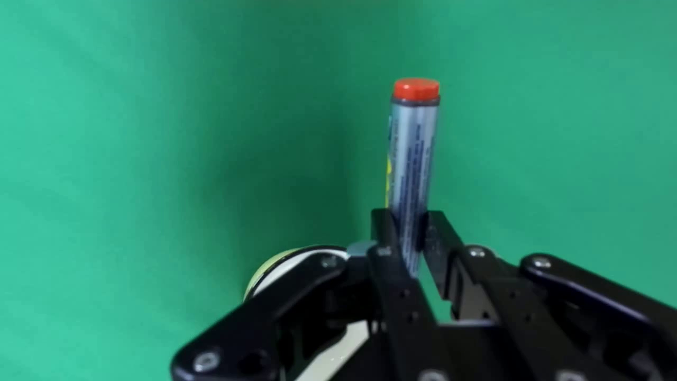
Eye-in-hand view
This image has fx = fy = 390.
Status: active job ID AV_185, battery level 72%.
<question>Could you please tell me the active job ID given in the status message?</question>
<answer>The active job ID is AV_185.</answer>
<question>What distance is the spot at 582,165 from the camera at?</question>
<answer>0.384 metres.</answer>
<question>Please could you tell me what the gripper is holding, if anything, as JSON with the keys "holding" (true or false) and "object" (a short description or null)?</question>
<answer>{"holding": true, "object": "silvery marker with a red end"}</answer>
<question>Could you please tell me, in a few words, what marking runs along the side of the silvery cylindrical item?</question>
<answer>Small, dark printed lettering</answer>
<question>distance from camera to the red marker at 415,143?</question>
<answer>0.149 metres.</answer>
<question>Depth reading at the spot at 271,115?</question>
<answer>0.306 metres.</answer>
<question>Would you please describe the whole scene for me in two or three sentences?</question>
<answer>A black two-fingered gripper is holding a silvery marker with a red end above a plain green surface. Behind the gripper, near the bottom of the view, is a partly hidden round white object with a dark rim edge. The rest of the green surface looks empty.</answer>
